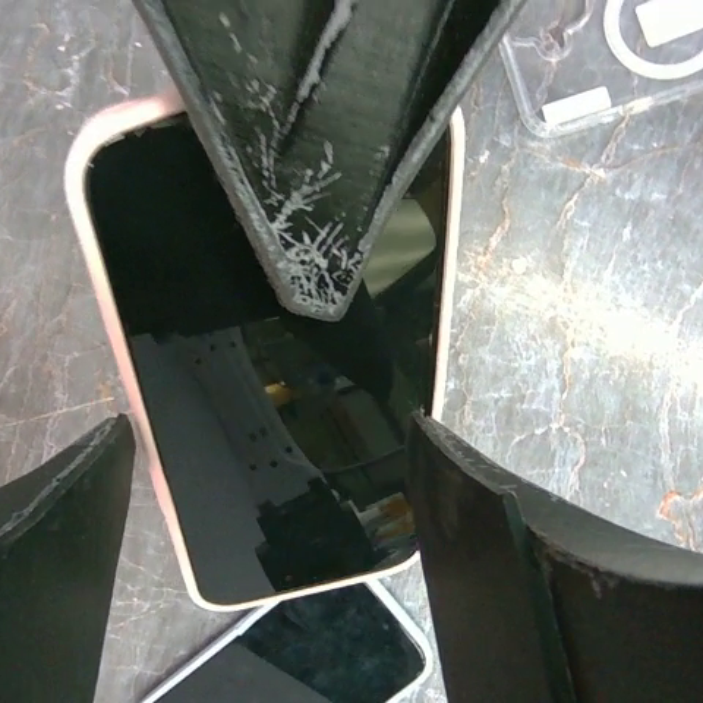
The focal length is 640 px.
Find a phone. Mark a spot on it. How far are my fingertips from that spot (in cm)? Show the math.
Where the fingertips would meet: at (272, 432), depth ~ 14.9 cm
Phone: at (276, 396), depth ~ 14.8 cm
Forward = object depth - fingertip depth = 14.8 - 14.9 = -0.1 cm
Right of the fingertips ~ 0.1 cm
Down from the fingertips ~ -0.9 cm
Straight-line distance = sqrt(forward**2 + right**2 + down**2) = sqrt((-0.1)**2 + 0.1**2 + (-0.9)**2) = 0.9 cm
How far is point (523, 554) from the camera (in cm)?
8.0
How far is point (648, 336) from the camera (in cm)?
29.6
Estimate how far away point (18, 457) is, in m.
0.343
